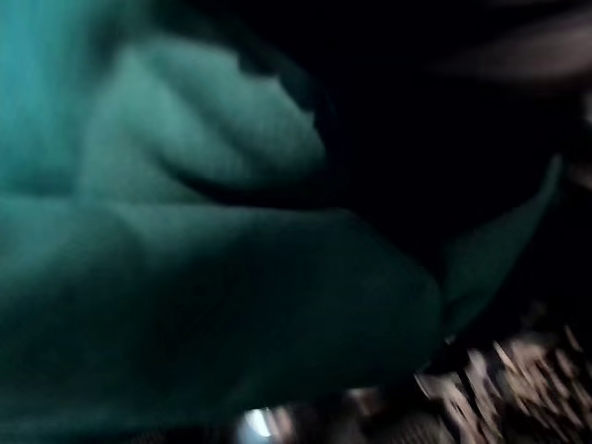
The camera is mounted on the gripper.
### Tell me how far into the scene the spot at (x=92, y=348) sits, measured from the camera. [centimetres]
Roughly 4.5 centimetres.

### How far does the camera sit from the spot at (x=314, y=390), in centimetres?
Close to 6.6 centimetres.

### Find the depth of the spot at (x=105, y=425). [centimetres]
5.0 centimetres from the camera.

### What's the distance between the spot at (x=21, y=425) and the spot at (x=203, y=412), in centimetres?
They're about 2.8 centimetres apart.

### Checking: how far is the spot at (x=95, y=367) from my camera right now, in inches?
About 1.8 inches from the camera.

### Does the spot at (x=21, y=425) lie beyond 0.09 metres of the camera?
No

